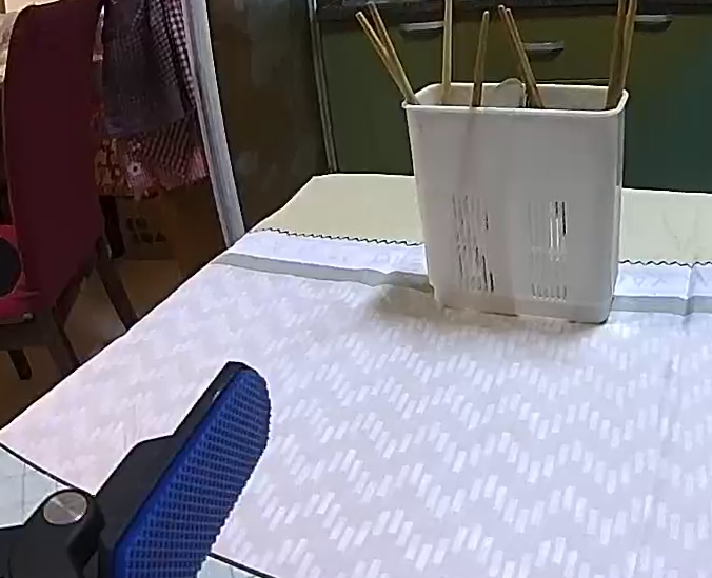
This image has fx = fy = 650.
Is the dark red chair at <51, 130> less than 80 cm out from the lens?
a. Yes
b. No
b. No
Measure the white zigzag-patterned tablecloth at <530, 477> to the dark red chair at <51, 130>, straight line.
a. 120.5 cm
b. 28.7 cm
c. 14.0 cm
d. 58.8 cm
a. 120.5 cm
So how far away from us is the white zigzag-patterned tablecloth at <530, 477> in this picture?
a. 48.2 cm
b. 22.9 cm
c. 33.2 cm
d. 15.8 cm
c. 33.2 cm
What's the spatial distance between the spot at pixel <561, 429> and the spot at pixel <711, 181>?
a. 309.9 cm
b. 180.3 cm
b. 180.3 cm
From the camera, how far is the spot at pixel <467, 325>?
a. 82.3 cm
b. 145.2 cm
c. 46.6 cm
c. 46.6 cm
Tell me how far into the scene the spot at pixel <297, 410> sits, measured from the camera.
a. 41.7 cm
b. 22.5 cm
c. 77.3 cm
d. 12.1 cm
a. 41.7 cm
